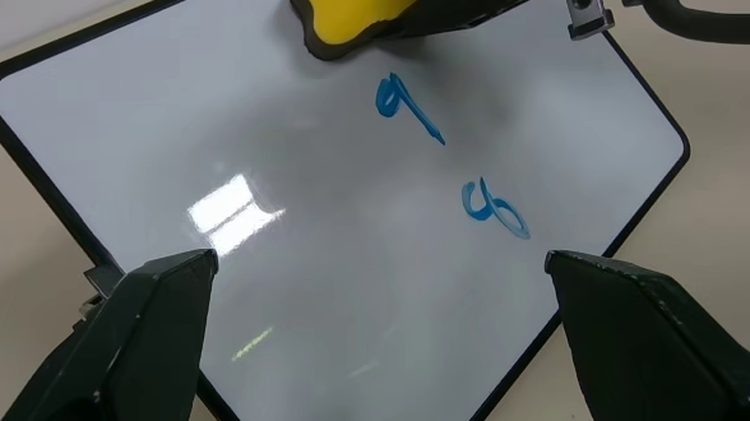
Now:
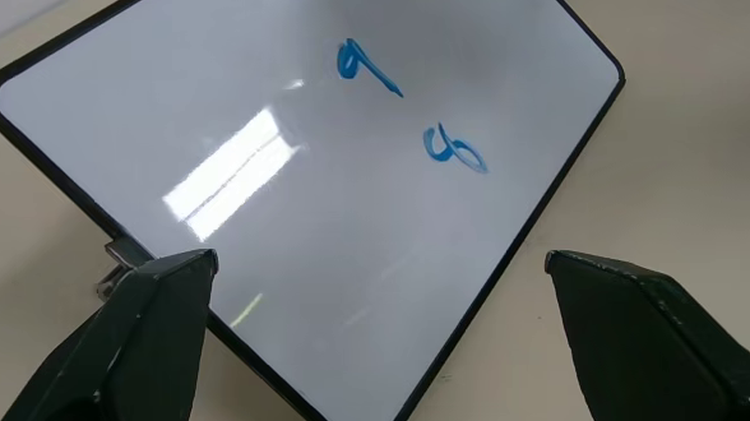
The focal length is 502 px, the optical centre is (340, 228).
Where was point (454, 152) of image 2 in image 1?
[494, 211]
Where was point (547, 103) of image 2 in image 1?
[602, 170]
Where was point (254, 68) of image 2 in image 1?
[283, 93]
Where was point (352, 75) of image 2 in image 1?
[391, 114]
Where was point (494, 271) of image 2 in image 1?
[526, 353]
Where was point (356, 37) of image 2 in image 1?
[400, 74]
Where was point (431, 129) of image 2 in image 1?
[472, 183]
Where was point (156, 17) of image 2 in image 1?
[184, 26]
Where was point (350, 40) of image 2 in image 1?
[393, 75]
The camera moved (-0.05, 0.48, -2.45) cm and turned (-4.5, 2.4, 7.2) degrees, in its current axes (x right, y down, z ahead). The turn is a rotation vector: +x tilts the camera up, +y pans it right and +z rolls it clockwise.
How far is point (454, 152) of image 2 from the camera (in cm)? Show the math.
In image 1: (494, 211)
Lens distortion: small
Corrected for the turn = (494, 211) rotated by (4.5, -2.4, -7.2) degrees = (467, 154)
Parallax in x = 467 - 454 = 13 px
Pixels from centre = 467 - 340 = 127 px
Depth = (focal length * move right - pixels from centre * move ahead) / parallax = (502 * (-0.05) - 127 * (-2.45)) / 13 = (-25.1 - (-311.15)) / 13 = 286.05 / 13 = 22.0 cm
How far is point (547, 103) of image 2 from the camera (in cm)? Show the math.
In image 1: (602, 170)
Lens distortion: small
Corrected for the turn = (602, 170) rotated by (4.5, -2.4, -7.2) degrees = (568, 100)
Parallax in x = 568 - 547 = 21 px
Pixels from centre = 568 - 340 = 228 px
Depth = (focal length * move right - pixels from centre * move ahead) / parallax = (502 * (-0.05) - 228 * (-2.45)) / 21 = (-25.1 - (-558.6)) / 21 = 533.5 / 21 = 25.4 cm
